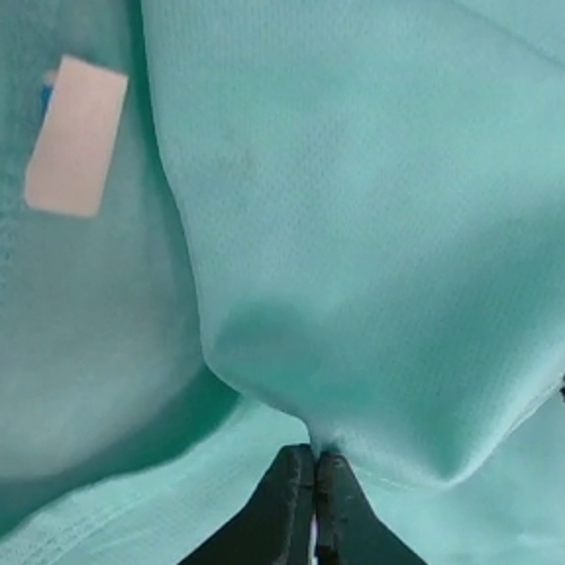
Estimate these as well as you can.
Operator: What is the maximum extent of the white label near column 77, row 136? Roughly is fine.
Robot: 0.03 metres.
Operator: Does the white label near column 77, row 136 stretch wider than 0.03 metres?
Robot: No.
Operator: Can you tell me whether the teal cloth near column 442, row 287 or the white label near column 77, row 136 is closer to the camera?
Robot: The white label.
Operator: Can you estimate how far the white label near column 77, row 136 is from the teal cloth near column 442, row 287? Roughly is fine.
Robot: 0.08 metres.
